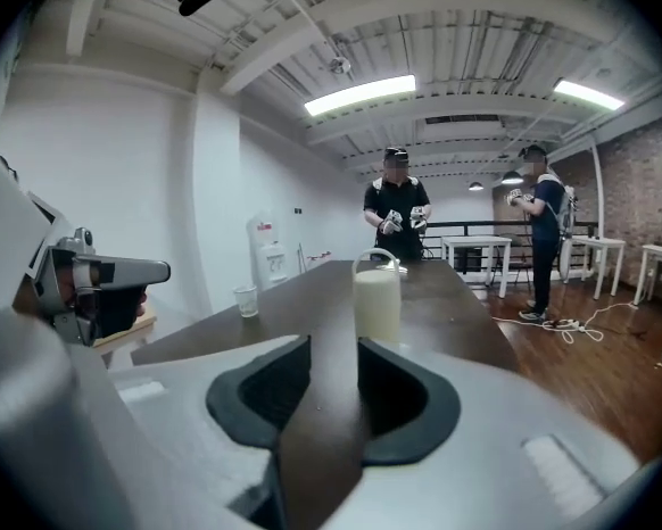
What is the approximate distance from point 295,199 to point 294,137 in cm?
105.4

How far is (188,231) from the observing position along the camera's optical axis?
4.074 feet

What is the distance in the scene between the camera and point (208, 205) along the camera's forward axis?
4.059 ft

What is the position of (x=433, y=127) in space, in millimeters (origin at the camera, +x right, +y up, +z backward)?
(1702, 2257, -2114)

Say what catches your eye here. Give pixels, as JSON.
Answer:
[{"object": "bottle", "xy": [375, 297]}]

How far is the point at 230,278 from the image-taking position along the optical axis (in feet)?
4.801

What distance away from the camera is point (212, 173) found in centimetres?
122.1

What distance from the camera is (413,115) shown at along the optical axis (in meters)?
1.857

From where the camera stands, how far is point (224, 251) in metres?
1.409

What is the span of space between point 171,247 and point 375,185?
1768 millimetres

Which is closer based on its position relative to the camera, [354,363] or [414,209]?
[354,363]

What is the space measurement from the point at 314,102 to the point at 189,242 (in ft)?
5.870

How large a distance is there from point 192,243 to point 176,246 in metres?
0.161

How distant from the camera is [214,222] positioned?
1299mm

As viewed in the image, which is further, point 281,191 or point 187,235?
point 281,191

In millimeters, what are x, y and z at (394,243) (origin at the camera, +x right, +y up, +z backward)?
(477, 158, -1247)

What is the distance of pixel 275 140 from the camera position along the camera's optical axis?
212.5 cm

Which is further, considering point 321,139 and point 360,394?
point 321,139
